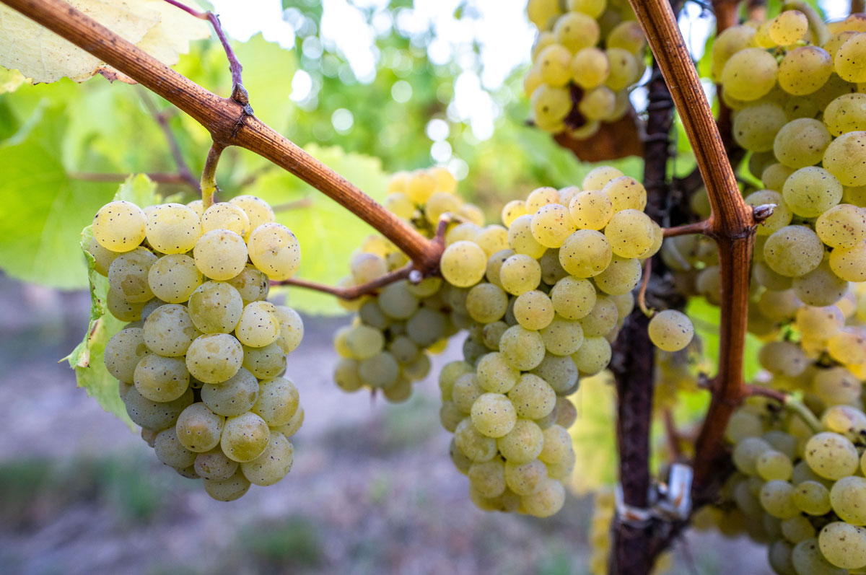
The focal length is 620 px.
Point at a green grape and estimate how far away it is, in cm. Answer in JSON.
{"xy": [154, 410], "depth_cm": 14.7}
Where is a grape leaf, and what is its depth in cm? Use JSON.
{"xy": [104, 319], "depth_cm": 17.3}
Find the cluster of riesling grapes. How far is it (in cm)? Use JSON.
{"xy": [540, 330], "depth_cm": 16.9}
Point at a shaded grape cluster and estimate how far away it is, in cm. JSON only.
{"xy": [203, 336], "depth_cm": 14.4}
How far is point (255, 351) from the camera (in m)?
0.15
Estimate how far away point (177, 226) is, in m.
0.15
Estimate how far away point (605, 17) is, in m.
0.21
